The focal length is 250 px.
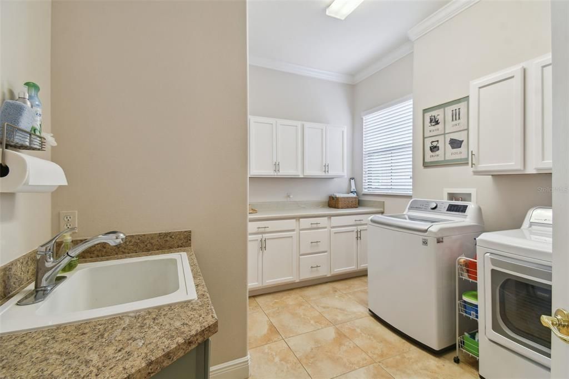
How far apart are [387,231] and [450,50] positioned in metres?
1.88

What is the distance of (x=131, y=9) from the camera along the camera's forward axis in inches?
53.0

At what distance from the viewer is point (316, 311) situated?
97.0 inches

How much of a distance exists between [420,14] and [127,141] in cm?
292

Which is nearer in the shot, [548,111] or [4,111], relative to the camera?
[4,111]

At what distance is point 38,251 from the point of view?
866 mm

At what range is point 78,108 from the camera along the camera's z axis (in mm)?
1262

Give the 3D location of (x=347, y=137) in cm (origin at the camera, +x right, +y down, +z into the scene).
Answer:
(98, -81, 390)

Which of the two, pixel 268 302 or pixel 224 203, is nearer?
pixel 224 203

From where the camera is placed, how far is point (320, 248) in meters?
3.07

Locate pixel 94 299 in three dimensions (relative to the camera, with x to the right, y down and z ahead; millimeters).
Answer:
(-846, 490, 1106)

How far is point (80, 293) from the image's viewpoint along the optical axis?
3.49ft

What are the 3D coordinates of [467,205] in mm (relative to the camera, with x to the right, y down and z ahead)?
(1512, 135, 2055)

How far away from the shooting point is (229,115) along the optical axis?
5.07ft

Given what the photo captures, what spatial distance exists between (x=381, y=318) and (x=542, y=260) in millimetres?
1326

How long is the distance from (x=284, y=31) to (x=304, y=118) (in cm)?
119

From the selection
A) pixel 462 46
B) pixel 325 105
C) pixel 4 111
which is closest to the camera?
pixel 4 111

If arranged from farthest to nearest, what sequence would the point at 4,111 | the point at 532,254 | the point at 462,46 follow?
the point at 462,46
the point at 532,254
the point at 4,111

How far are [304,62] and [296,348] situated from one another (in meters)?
3.38

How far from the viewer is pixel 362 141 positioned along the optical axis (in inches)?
152

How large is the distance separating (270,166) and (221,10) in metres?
1.87

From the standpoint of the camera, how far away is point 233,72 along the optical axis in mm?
1553

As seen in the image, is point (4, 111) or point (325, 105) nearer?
point (4, 111)
